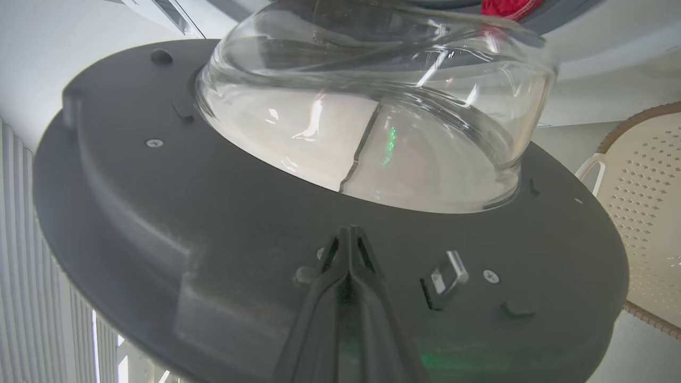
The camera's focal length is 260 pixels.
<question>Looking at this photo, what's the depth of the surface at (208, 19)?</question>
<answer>29.7 centimetres</answer>
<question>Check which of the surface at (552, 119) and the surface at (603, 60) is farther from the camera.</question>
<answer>the surface at (552, 119)</answer>
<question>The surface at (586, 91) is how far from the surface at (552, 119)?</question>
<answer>12.7 centimetres</answer>
